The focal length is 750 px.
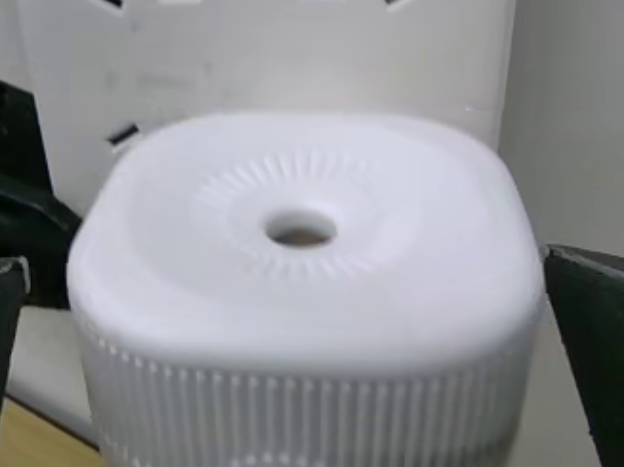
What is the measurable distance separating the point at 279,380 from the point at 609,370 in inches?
1.54

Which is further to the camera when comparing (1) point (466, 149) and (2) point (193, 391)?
(1) point (466, 149)

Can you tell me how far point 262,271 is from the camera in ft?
0.271

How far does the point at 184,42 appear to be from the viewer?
4.49 inches

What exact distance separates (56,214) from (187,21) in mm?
45

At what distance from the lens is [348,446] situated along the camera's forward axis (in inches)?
3.05

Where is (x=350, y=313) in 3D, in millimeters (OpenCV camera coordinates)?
(4, 8, 77)

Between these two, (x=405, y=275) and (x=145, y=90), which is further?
(x=145, y=90)

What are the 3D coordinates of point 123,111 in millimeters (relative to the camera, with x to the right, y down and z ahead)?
(-32, -20, 122)

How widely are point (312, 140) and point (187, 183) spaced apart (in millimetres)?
20

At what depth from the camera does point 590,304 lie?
0.295 feet

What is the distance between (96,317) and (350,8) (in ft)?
0.192

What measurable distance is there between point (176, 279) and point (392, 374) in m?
0.025

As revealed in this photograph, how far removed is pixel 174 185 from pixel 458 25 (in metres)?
0.048

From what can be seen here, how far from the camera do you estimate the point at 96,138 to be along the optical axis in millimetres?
126

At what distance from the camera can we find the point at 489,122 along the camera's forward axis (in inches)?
4.69

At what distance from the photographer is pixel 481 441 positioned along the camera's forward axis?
0.282 feet

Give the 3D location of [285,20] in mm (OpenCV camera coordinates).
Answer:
(-4, -32, 110)

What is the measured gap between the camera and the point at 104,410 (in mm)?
84

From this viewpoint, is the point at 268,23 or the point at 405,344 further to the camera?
the point at 268,23

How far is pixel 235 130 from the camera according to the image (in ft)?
0.357
